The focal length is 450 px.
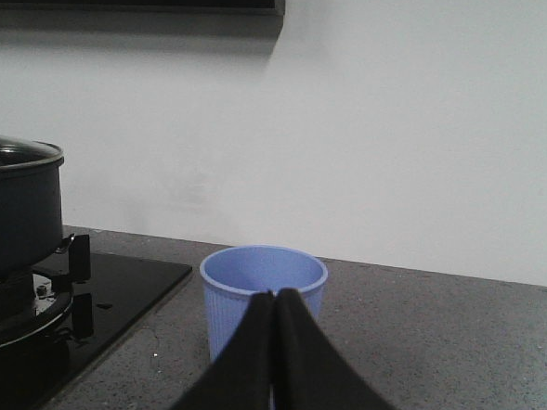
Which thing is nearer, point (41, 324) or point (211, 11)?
point (41, 324)

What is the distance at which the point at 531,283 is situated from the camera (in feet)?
1.849

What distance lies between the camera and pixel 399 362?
1.285ft

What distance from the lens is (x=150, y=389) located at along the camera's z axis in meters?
0.342

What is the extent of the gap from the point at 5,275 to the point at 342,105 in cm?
39.9

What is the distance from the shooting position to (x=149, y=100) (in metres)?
0.622

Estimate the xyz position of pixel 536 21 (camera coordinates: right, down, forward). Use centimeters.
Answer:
(28.4, -19.8, 48.9)

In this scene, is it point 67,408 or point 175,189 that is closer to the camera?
point 67,408

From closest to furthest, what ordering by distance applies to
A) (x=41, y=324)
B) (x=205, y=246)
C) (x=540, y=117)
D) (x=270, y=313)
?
(x=270, y=313) → (x=41, y=324) → (x=540, y=117) → (x=205, y=246)

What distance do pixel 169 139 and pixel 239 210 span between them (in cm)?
13.7

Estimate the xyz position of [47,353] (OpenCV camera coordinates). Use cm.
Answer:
(-18.1, 12.0, 37.2)

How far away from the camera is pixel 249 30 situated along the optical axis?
567mm

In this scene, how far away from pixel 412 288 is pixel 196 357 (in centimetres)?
27.7

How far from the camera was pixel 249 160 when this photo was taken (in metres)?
0.609

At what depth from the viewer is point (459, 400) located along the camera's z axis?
0.346m

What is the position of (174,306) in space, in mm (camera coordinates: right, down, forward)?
(-102, 104, 468)

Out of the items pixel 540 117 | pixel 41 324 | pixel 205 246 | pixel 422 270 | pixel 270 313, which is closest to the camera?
pixel 270 313

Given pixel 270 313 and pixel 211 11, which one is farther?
pixel 211 11

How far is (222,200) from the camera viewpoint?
0.634 metres

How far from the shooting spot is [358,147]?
22.46 inches

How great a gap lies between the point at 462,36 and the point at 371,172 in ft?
0.601

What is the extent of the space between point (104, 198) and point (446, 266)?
489 millimetres

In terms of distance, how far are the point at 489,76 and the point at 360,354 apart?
1.127 ft
